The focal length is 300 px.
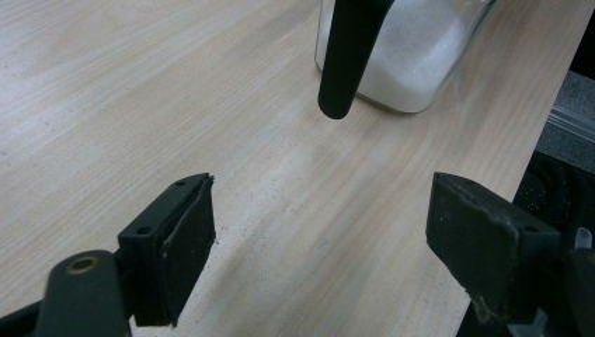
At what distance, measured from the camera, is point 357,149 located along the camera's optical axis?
0.155m

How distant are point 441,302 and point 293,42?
0.164 meters

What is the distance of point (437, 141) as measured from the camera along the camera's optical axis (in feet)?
0.528

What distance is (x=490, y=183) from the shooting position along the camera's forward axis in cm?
15.1

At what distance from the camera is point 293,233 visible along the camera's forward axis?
0.425 ft

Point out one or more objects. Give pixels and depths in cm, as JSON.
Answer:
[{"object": "black bar", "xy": [347, 56], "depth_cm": 11.5}, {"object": "jar", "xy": [414, 49], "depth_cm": 14.0}]

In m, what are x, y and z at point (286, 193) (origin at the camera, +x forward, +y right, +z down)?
(0.139, -0.004, 0.012)

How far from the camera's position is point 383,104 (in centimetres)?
16.6

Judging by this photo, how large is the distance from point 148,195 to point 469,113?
0.575 ft

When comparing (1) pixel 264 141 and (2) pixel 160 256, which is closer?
(2) pixel 160 256

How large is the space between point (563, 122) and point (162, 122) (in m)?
1.212

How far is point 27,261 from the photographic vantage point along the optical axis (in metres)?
0.116

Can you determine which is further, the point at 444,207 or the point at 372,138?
the point at 372,138

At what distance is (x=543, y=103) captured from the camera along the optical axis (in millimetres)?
182

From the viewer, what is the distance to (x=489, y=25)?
0.724 feet

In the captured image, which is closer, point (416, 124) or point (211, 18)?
point (416, 124)

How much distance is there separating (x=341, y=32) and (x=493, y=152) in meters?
0.109

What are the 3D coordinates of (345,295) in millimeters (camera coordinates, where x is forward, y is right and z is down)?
(118, 19, 50)
